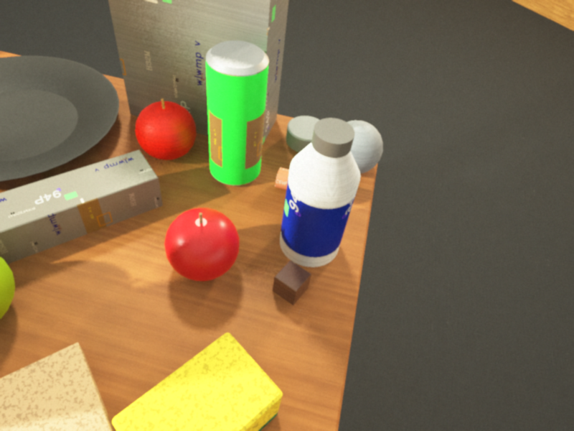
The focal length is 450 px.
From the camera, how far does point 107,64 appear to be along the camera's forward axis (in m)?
2.192

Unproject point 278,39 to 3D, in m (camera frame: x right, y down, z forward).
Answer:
(-0.009, -0.173, 0.440)

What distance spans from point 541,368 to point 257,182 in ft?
4.242

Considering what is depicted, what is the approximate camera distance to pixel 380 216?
1.702 m

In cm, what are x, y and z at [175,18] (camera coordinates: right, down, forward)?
(-10.4, -18.3, 41.5)

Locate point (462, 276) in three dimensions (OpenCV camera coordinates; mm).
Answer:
(609, 213, 1552)

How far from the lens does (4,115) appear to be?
49.1 centimetres

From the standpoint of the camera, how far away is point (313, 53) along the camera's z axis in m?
2.467

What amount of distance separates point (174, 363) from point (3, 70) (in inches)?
16.72

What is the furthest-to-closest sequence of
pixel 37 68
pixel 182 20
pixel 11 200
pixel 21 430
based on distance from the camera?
pixel 37 68, pixel 182 20, pixel 11 200, pixel 21 430

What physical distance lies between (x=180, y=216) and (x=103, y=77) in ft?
0.873

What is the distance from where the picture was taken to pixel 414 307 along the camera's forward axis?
1.449 meters

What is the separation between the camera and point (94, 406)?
289mm

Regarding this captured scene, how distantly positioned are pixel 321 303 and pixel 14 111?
40.0cm

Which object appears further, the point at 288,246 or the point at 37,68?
the point at 37,68

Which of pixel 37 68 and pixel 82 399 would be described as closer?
pixel 82 399

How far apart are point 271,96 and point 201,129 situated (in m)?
0.088

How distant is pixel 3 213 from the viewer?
1.181ft

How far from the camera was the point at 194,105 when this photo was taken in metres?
0.482

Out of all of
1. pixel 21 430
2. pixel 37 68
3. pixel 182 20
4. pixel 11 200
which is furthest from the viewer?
pixel 37 68

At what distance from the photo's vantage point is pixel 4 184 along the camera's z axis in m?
0.431

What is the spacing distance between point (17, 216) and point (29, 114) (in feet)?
0.624
